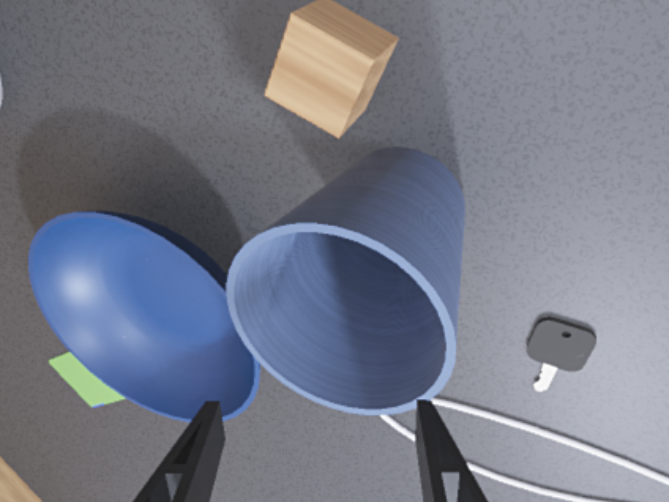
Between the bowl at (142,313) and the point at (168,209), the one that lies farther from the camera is the bowl at (142,313).
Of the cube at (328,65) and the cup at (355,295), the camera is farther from the cup.
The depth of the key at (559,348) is 25.9 cm.
